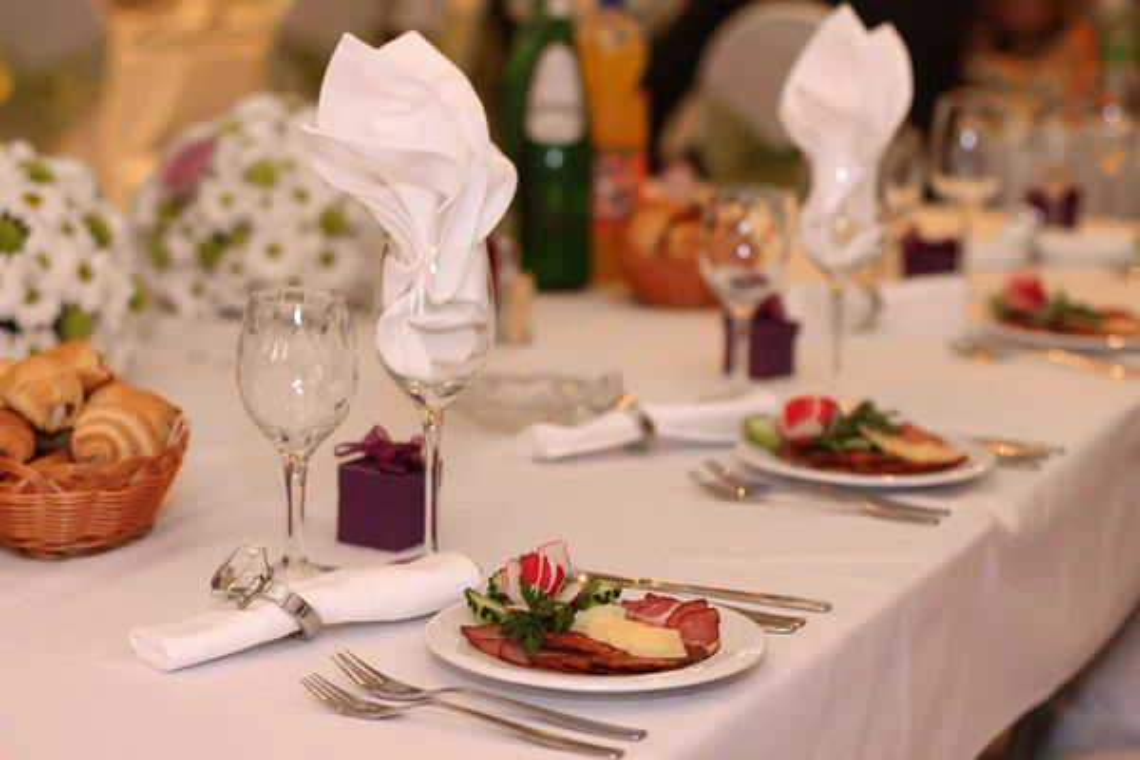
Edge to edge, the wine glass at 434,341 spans 8 cm.
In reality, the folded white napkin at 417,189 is 12 cm wide.
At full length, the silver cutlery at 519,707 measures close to 19 cm.
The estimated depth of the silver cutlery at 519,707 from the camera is 141 cm.
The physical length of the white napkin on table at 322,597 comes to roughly 22 cm.
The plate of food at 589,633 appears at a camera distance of 145 cm.
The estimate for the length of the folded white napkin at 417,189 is 23 cm.
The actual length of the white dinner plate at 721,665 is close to 20 cm.
